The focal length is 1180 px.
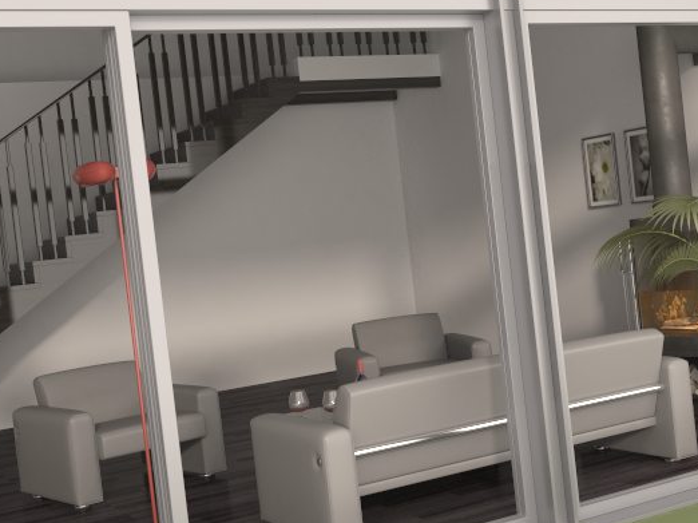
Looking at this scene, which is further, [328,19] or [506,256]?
[506,256]

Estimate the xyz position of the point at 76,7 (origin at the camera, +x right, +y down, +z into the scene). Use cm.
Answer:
(-92, -87, 414)

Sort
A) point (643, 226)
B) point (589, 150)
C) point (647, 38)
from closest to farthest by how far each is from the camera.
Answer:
point (643, 226) → point (647, 38) → point (589, 150)

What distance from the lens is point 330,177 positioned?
39.5 ft

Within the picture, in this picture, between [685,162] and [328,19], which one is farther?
[685,162]

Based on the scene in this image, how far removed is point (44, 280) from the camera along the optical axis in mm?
9794

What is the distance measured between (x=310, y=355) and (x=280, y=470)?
21.1 ft

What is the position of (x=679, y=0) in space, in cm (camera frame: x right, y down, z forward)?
(153, -121, 537)

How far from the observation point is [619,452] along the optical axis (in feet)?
21.0

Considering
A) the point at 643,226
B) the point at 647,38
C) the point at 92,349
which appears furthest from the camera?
the point at 92,349

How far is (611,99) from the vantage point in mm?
9260

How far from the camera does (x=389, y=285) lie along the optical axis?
1232 cm

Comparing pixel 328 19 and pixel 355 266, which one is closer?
pixel 328 19

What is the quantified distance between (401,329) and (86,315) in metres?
3.61

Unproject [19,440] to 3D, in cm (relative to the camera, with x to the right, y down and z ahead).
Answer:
(-194, 106, 722)

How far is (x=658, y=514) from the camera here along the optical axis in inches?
199

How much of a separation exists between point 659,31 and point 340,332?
5251mm

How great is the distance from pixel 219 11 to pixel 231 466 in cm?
378

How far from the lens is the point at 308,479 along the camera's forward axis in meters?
5.19

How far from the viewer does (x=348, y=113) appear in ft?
39.9

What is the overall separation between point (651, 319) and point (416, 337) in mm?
1705

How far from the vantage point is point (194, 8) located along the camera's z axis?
14.2ft

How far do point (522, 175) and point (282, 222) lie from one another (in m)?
6.99
